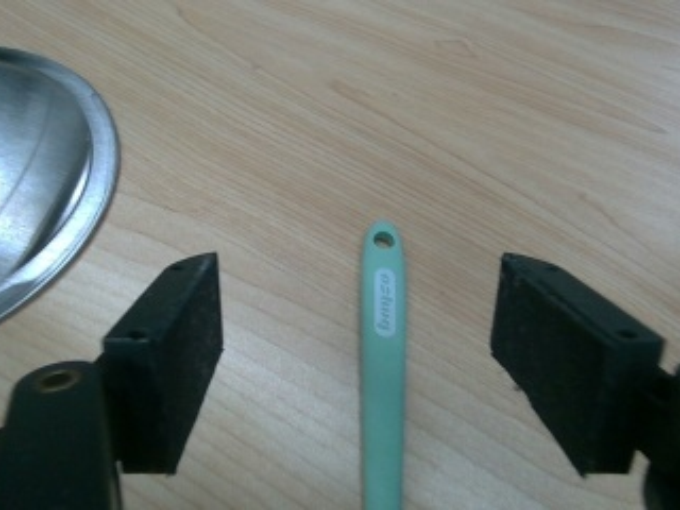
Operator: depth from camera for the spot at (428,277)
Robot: 169 mm.
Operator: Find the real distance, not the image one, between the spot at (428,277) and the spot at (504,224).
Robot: 41 mm.
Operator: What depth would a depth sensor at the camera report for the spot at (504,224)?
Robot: 184 mm.
